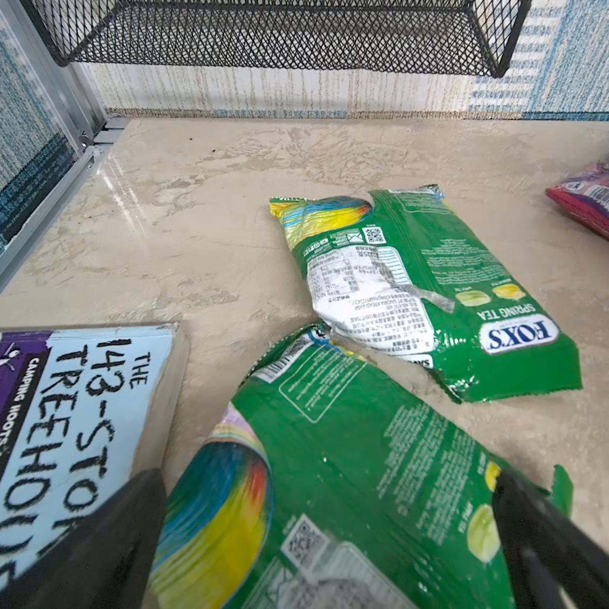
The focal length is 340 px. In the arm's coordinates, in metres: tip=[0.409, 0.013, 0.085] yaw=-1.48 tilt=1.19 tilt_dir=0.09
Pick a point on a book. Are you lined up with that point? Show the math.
Book: pixel (10, 426)
Going straight down, the gripper lands at: (323, 514)
Error right in the image ≈ -0.137 m
Error up in the image ≈ 0.036 m
Image right, in the arm's axes = (cos(yaw), sin(yaw)) = (cos(-1.48), sin(-1.48)) = (0.091, -0.996)
Image up, in the arm's axes = (-sin(yaw), cos(yaw)) = (0.996, 0.091)
Move = error right × image right + error up × image up = -0.137 × (0.091, -0.996) + 0.036 × (0.996, 0.091) = (0.023, 0.140) m
New position = tip + move = (0.409, 0.013) + (0.023, 0.140) = (0.432, 0.153) m
Length of the move = √(0.023² + 0.140²) = 0.142 m
Lined up (within 0.02 m)? 0.142 ≥ 0.02, so no
